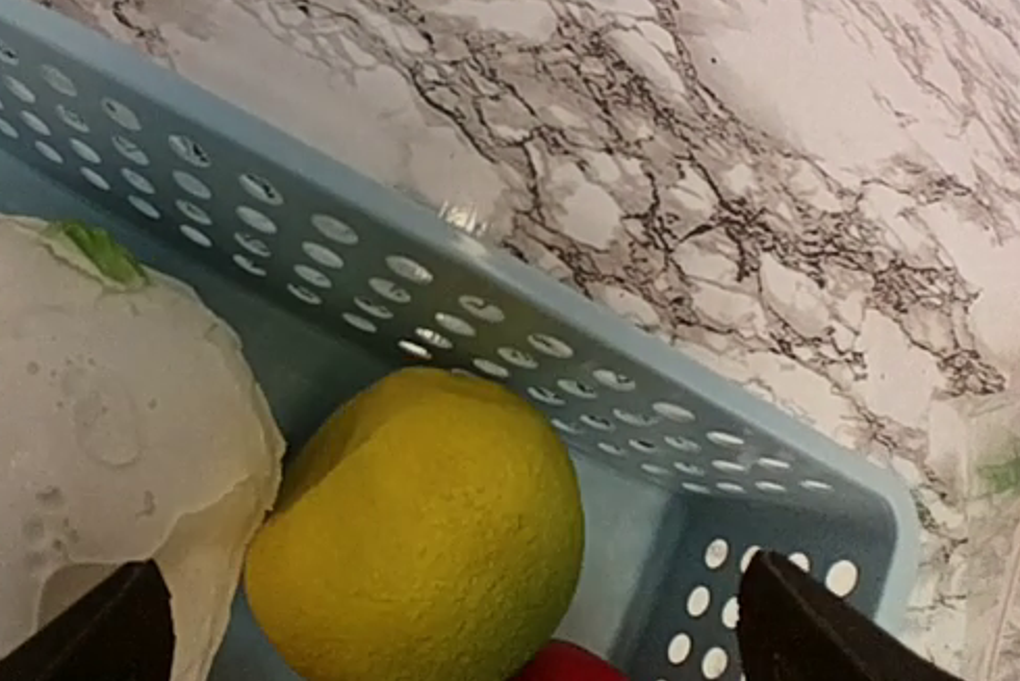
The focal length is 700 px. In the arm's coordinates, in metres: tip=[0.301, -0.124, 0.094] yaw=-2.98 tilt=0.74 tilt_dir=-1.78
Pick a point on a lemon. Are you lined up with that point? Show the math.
Lemon: at (415, 561)
Going straight down, the gripper lands at: (415, 577)
Gap right in the image ≈ 0.000 m
Gap up in the image ≈ 0.003 m
Image right, in the arm's axes = (cos(yaw), sin(yaw)) = (cos(-2.98), sin(-2.98)) = (-0.987, -0.161)
Image up, in the arm's axes = (-sin(yaw), cos(yaw)) = (0.161, -0.987)
Move = gap right * image right + gap up * image up = 0.000 * (-0.987, -0.161) + 0.003 * (0.161, -0.987) = (0.000, -0.003) m
New position = tip + move = (0.301, -0.124) + (0.000, -0.003) = (0.301, -0.127) m
Distance to move = sqrt(0.000^2 + (-0.003)^2) = 0.003 m
Lined up (within 0.02 m)? 0.003 < 0.02, so yes
